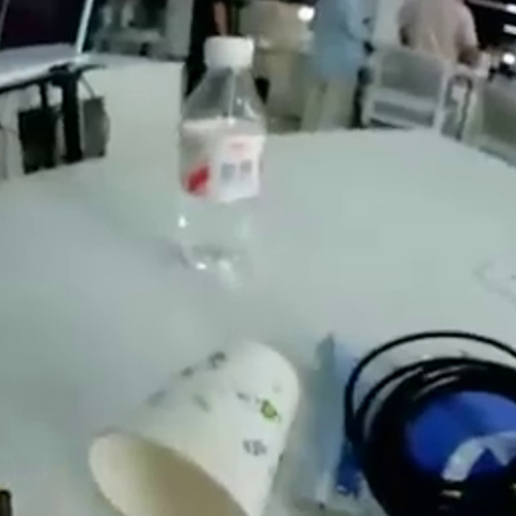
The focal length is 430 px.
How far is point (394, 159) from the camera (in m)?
0.658
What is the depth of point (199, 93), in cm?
25.8
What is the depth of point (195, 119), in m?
0.261
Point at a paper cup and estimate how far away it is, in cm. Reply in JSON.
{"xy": [187, 470], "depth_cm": 13.0}
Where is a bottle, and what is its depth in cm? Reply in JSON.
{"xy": [221, 123], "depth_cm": 25.7}
